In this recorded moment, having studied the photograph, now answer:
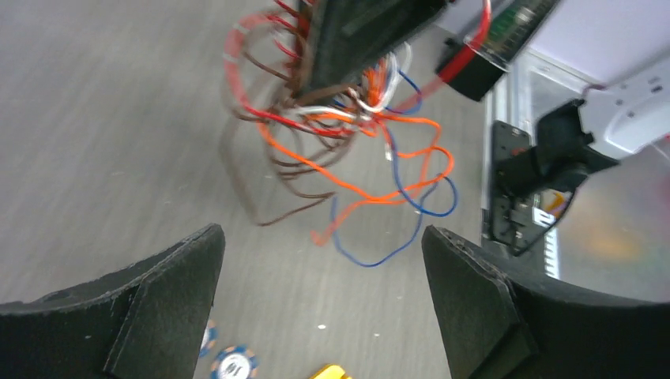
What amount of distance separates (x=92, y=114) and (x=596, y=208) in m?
0.722

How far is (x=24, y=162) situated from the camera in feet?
1.052

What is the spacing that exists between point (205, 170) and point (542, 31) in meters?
0.630

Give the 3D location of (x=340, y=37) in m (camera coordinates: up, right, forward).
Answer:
(0.065, 0.002, 0.145)

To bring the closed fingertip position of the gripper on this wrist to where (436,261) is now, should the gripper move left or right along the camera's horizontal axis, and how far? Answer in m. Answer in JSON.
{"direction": "right", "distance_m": 0.042}

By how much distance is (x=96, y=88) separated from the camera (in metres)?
0.366

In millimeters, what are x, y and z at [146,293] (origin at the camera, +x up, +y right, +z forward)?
(-25, -46, 82)

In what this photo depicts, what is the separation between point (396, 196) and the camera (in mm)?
440

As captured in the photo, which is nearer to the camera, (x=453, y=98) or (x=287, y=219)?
(x=287, y=219)

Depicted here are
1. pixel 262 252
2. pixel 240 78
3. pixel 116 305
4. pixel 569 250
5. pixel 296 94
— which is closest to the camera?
pixel 116 305

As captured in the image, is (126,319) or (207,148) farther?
(207,148)

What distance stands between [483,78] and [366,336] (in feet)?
1.342

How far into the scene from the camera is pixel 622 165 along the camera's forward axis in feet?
2.023

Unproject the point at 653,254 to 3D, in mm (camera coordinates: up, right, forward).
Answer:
(-106, 525, 557)

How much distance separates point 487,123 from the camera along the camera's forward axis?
0.542m

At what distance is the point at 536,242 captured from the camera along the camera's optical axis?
1.568 feet

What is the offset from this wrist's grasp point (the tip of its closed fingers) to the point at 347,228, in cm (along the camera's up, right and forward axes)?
(-2.7, 1.8, 25.3)

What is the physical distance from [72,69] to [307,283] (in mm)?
344

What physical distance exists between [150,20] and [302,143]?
0.240 metres

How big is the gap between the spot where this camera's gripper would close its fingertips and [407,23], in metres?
0.104

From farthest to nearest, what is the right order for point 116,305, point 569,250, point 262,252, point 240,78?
point 569,250 → point 240,78 → point 262,252 → point 116,305

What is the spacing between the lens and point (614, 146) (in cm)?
35.1

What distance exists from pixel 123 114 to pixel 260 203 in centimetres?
17.5

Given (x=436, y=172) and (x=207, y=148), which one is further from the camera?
(x=436, y=172)

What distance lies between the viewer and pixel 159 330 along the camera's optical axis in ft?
0.291

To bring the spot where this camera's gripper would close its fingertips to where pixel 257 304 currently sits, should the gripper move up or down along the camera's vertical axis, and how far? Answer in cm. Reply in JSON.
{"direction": "down", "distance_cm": 9.6}

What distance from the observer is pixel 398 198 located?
0.440 meters
